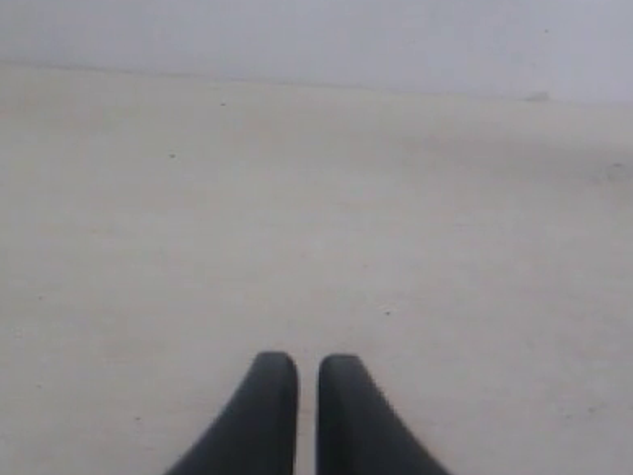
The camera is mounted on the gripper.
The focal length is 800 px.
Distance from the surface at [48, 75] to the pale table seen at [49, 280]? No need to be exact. 11 inches
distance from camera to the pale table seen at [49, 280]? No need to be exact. 17 inches
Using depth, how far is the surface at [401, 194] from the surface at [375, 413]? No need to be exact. 18 inches
